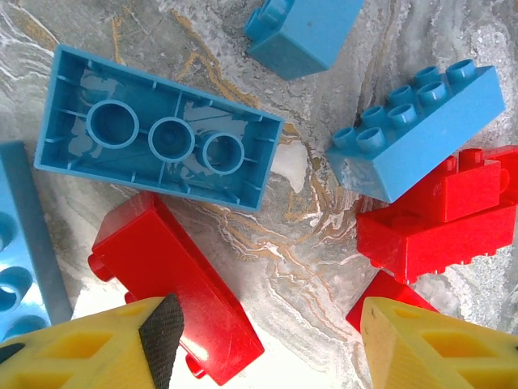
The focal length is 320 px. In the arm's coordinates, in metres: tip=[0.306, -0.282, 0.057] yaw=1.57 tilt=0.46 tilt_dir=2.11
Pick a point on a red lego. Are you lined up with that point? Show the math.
Red lego: at (174, 279)
Going straight down, the gripper lands at: (227, 260)
Gap right in the picture ≈ -0.024 m
Gap up in the picture ≈ 0.011 m, after correcting for the viewing angle (in raw pixels, the point is below the landing spot)
Picture right, in the arm's axes = (cos(yaw), sin(yaw)) = (cos(1.57), sin(1.57)) = (0.001, 1.000)
Picture up, in the arm's axes = (-sin(yaw), cos(yaw)) = (-1.000, 0.001)
Move = gap right × picture right + gap up × picture up = -0.024 × (0.001, 1.000) + 0.011 × (-1.000, 0.001) = (-0.011, -0.024) m
New position = tip + move = (0.306, -0.282) + (-0.011, -0.024) = (0.295, -0.306) m
Distance to move = √((-0.011)² + (-0.024)²) = 0.026 m
Lined up (within 0.02 m)? 0.026 ≥ 0.02, so no
